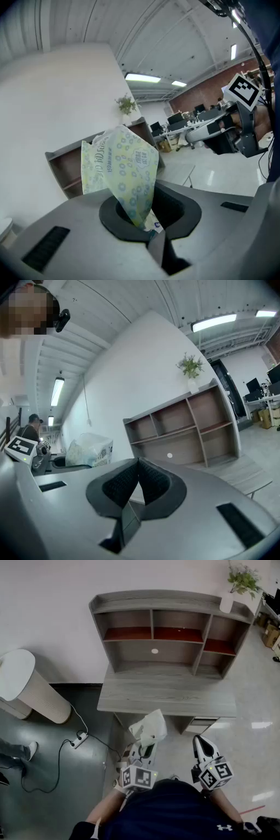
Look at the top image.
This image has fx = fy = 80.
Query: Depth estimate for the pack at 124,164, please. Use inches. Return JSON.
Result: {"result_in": 3.1}
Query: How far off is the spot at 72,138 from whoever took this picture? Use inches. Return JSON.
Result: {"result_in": 23.4}
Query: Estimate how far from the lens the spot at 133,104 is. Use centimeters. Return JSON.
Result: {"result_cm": 80.0}
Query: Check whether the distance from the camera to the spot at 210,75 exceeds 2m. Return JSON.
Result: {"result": true}
